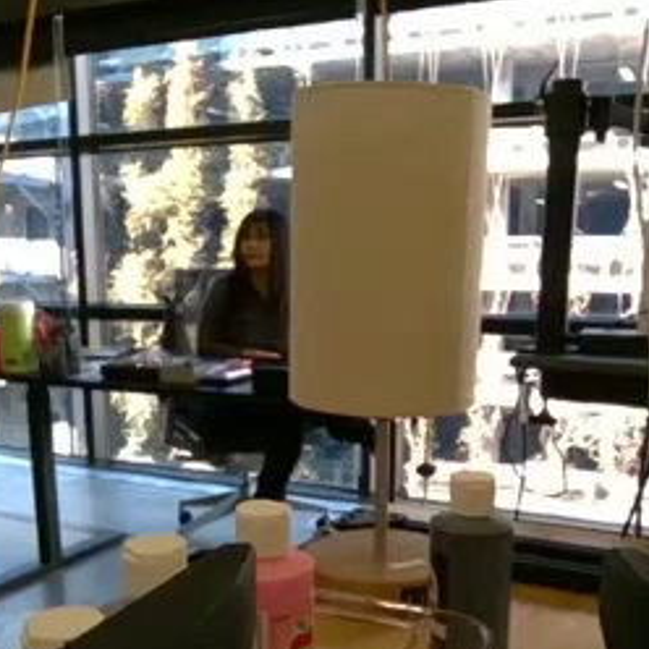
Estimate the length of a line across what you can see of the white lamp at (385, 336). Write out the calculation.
Actual size ≈ 38.4 cm
Edges: (380, 582), (392, 85)
Size in the image = √((392 - 380)² + (582 - 85)²) = 497 px
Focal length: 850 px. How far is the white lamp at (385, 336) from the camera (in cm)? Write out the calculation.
Depth = focal length × actual size / size in the image = 850 × 38.4 / 497 = 65.7 cm
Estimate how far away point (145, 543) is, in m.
0.364
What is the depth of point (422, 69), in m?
3.379
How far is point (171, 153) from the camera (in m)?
3.747
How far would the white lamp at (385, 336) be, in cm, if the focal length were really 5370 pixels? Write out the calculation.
Depth = focal length × actual size / size in the image = 5370 × 38.4 / 497 = 414.9 cm
